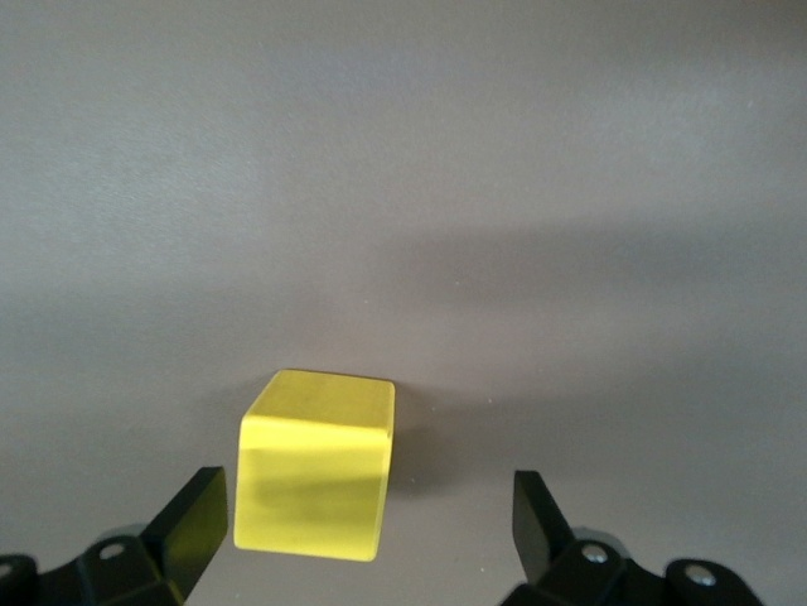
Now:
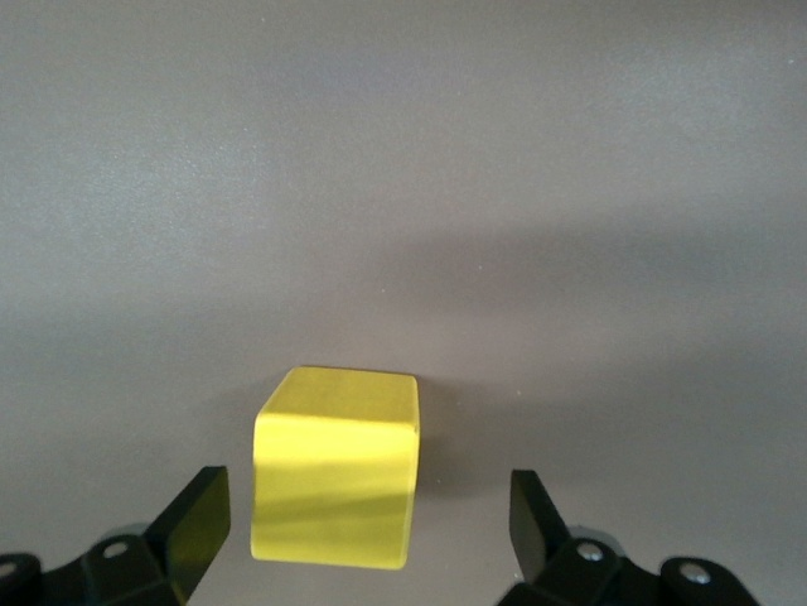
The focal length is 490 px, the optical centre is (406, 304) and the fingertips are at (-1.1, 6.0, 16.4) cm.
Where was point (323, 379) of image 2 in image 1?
[306, 383]
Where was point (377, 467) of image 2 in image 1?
[353, 468]
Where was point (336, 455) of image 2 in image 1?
[315, 455]
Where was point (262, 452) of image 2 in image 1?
[247, 451]
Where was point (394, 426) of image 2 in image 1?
[368, 430]
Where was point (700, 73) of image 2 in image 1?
[691, 93]
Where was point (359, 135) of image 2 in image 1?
[353, 140]
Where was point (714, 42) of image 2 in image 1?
[705, 65]
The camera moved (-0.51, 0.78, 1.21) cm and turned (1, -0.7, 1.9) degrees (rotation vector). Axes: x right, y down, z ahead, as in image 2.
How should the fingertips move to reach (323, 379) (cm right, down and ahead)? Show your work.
Match in image 1: (306, 383)
Lens distortion: small
Without the rotation = (306, 383) rotated by (-1, 0.7, -1.9) degrees = (315, 395)
Disparity in y = 395 - 379 = 16 px
Pixels from centre = 395 - 304 = 91 px
Depth = (focal length * move down - pixels from centre * move ahead) / disparity = (490 * 0.78 - 91 * 1.21) / 16 = (382.2 - 110.11) / 16 = 272.09 / 16 = 17.0 cm
Right of the camera = (x - centre x) * depth / focal length = (323 - 406) * 17.0 / 490 = -2.9 cm
Down from the camera = (y - centre y) * depth / focal length = (379 - 304) * 17.0 / 490 = 2.6 cm
From the fingertips = (right, down, depth) - fingertips = (-2.9, 2.6, 17.0) - (-1.1, 6.0, 16.4) = (-1.8, -3.4, 0.6) cm
Between the fingers? no
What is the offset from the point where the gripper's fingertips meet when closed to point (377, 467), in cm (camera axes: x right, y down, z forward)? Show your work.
Match in image 1: (353, 468)
Lens distortion: small
Without the rotation = (353, 468) rotated by (-1, 0.7, -1.9) degrees = (364, 479)
Disparity in x = 364 - 377 = -13 px
Pixels from centre = 364 - 406 = -42 px
Depth = (focal length * move right - pixels from centre * move ahead) / disparity = (490 * (-0.51) - (-42) * 1.21) / (-13) = (-249.9 - (-50.82)) / (-13) = -199.08 / (-13) = 15.3 cm
Right of the camera = (x - centre x) * depth / focal length = (377 - 406) * 15.3 / 490 = -0.9 cm
Down from the camera = (y - centre y) * depth / focal length = (467 - 304) * 15.3 / 490 = 5.1 cm
From the fingertips = (right, down, depth) - fingertips = (-0.9, 5.1, 15.3) - (-1.1, 6.0, 16.4) = (0.2, -0.9, -1.1) cm
Between the fingers? yes
